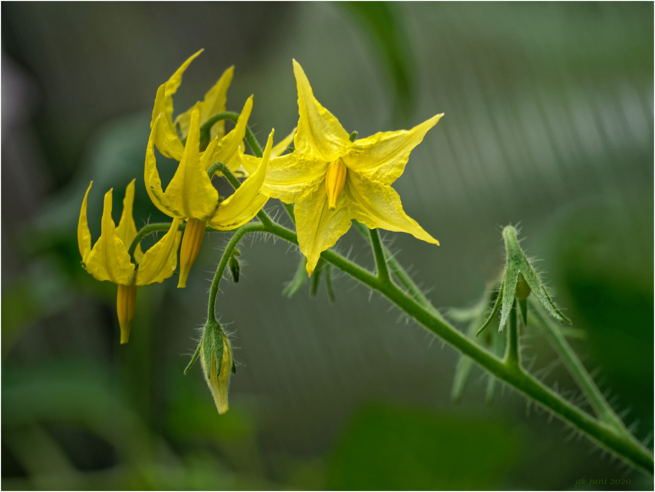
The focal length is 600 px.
Can you tell how far the yellow petal near 192,181 is from the camera?
A. 11 cm B. 6 cm C. 19 cm
B.
From where the camera sits, does the surface at 379,15 lie nearer than the flower cluster?
A. Yes B. No
B.
what is distance of the curved green stem near 463,345 to the camera
A. 16 cm B. 68 cm C. 8 cm D. 33 cm
C.
Need depth of the yellow anther cone near 190,248 from the camera.
A. 10 cm B. 7 cm
B.
Checking: how far is the surface at 297,178 from my camera right now?
A. 7 cm B. 3 cm
A.
